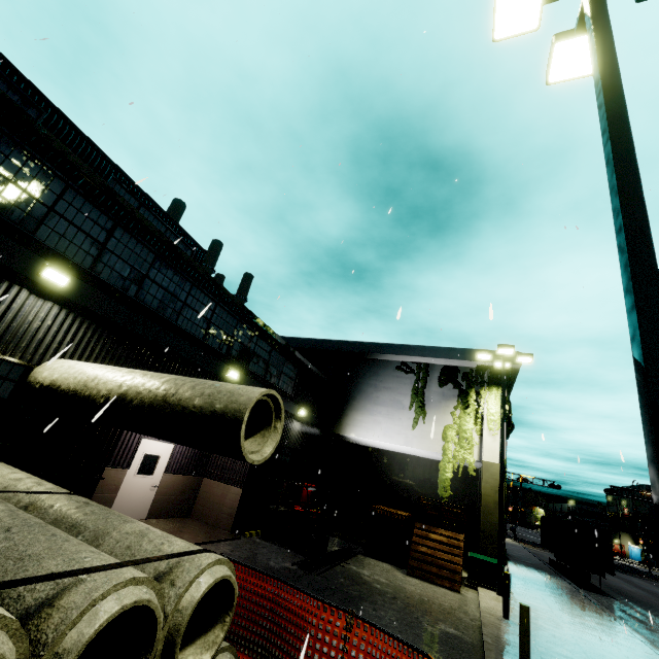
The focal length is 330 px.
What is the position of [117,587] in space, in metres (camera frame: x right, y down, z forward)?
(-1.63, 1.98, 2.53)

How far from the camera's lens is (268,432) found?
5168 millimetres

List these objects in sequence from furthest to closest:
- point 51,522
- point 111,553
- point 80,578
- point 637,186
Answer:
point 51,522 → point 111,553 → point 637,186 → point 80,578

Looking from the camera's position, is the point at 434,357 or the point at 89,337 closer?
the point at 89,337

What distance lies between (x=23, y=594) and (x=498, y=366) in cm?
1849

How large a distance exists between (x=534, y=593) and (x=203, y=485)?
15.0m

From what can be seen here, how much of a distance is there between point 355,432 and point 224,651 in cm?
1625

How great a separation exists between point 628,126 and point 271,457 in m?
15.1

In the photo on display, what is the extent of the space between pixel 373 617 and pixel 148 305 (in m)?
9.83

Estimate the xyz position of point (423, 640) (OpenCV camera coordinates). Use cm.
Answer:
(213, 705, 745)

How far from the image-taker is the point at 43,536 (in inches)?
119

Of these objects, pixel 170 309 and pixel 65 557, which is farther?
pixel 170 309

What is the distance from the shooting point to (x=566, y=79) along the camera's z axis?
557 centimetres

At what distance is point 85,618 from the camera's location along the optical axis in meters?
2.31

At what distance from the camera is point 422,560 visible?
516 inches

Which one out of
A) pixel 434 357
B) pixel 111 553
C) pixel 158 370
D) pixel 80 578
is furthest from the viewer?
pixel 434 357

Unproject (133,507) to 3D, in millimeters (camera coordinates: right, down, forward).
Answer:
(-6497, 5883, 10914)

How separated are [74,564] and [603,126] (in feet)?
21.3

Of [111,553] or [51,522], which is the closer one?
[111,553]

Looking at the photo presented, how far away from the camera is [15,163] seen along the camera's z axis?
20.8ft

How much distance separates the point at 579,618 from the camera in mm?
12055

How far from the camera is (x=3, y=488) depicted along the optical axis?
4695mm

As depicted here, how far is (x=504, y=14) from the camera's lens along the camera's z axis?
502 centimetres
